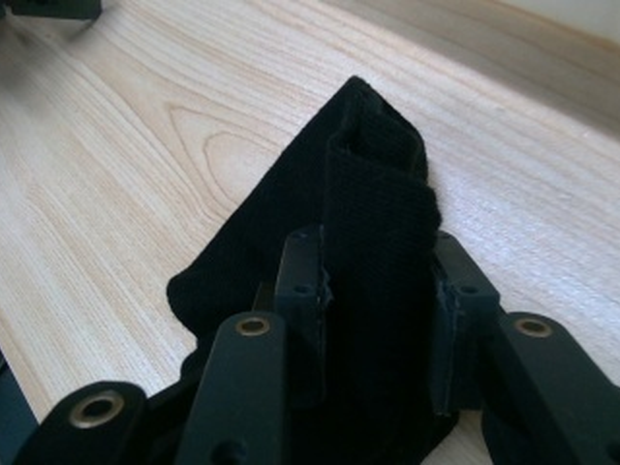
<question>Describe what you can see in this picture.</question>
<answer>A dark two-fingered gripper is closed around a bunched piece of black fabric above a light wood-grain surface.</answer>
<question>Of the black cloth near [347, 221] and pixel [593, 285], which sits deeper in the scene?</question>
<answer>pixel [593, 285]</answer>
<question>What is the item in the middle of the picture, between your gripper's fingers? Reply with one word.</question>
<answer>Cloth</answer>
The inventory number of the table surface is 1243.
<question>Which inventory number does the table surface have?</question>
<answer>The table surface has inventory number 1243.</answer>
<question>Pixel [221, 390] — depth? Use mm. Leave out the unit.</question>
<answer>55</answer>
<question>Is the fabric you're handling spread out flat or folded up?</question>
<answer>It is folded and bunched up.</answer>
